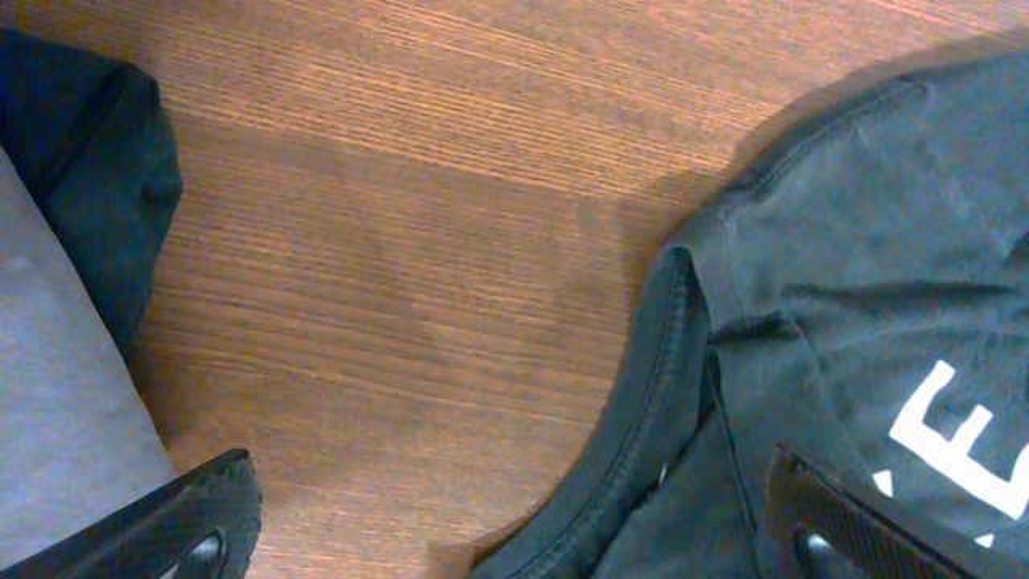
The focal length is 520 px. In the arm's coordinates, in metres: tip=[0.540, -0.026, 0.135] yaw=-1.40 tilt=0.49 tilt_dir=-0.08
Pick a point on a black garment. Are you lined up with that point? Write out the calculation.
Black garment: at (87, 142)
Spot straight below the gripper: (472, 372)
Error right in the image ≈ -0.128 m
Error up in the image ≈ 0.083 m
Image right, in the arm's axes = (cos(yaw), sin(yaw)) = (cos(-1.40), sin(-1.40)) = (0.170, -0.985)
Image up, in the arm's axes = (-sin(yaw), cos(yaw)) = (0.985, 0.170)
Move = error right · image right + error up · image up = -0.128 · (0.170, -0.985) + 0.083 · (0.985, 0.170) = (0.060, 0.140) m
New position = tip + move = (0.540, -0.026) + (0.060, 0.140) = (0.600, 0.114) m
Distance to move = √(0.060² + 0.140²) = 0.152 m
Lined up (within 0.02 m)? 0.152 ≥ 0.02, so no
